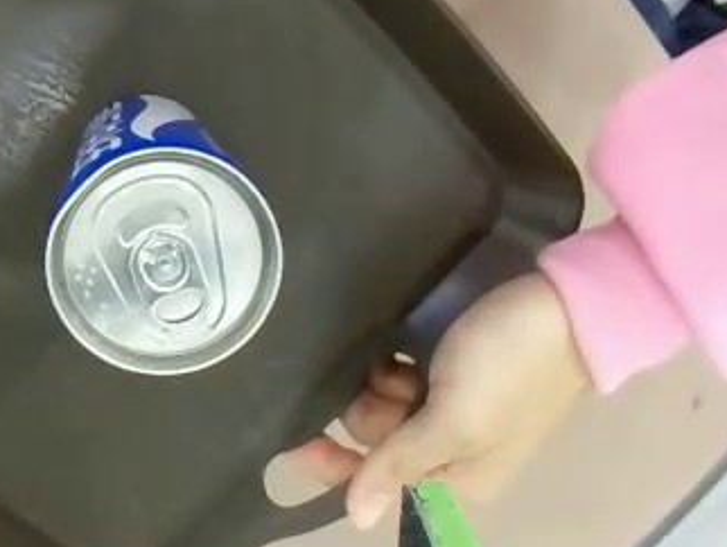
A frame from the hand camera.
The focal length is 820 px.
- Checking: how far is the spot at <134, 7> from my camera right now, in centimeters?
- The depth of the spot at <134, 7> is 28.5 centimeters.
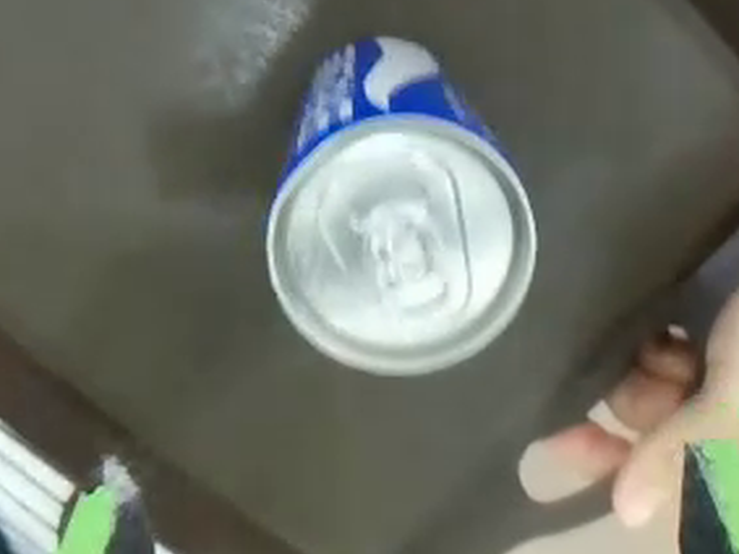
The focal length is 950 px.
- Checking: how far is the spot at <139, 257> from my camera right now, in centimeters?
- The depth of the spot at <139, 257> is 34.3 centimeters.
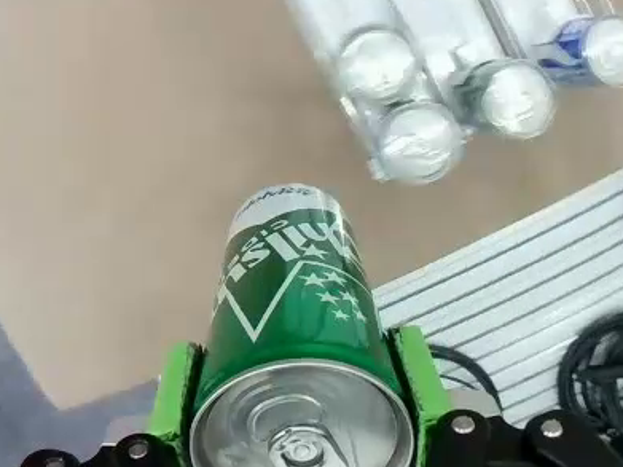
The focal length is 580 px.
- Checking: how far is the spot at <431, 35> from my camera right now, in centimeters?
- The depth of the spot at <431, 35> is 47.8 centimeters.
